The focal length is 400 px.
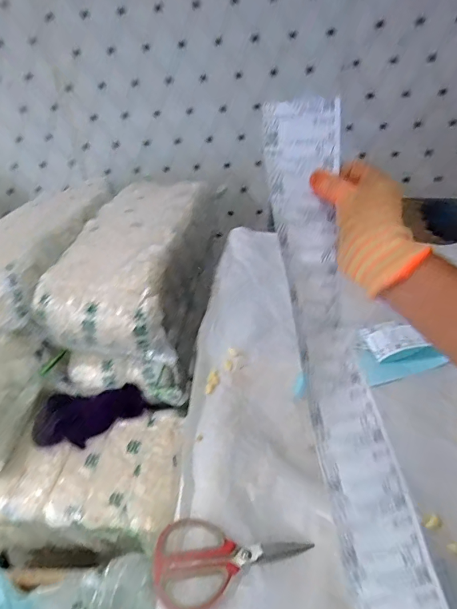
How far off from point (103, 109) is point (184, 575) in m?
1.43

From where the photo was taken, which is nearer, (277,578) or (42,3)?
(277,578)

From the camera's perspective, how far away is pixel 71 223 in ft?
3.47

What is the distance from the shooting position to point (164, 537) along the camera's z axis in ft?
1.65

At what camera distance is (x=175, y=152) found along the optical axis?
151.0 cm

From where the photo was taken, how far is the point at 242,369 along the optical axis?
0.74m

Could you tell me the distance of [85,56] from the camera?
1.30m

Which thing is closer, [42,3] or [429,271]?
[429,271]

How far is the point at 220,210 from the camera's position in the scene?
1611 millimetres

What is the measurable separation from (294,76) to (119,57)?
57.5cm

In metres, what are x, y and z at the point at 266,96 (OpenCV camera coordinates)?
(0.128, -0.704, 1.356)

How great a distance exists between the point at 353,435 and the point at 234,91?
1.32 m

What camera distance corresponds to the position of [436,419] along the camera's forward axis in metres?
0.63

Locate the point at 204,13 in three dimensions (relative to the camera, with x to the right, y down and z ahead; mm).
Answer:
(-71, -873, 1205)

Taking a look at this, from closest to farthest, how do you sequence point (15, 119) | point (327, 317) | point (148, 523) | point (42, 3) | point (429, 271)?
point (429, 271) < point (327, 317) < point (148, 523) < point (42, 3) < point (15, 119)

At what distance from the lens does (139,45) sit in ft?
4.21

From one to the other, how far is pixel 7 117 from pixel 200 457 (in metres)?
1.44

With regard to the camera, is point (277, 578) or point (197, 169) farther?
point (197, 169)

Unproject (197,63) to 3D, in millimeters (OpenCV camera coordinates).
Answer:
(-99, -783, 1302)

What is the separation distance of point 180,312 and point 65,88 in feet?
3.12

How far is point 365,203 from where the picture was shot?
1.117 feet

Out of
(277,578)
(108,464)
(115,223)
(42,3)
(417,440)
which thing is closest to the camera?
(277,578)

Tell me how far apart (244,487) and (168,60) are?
51.38 inches
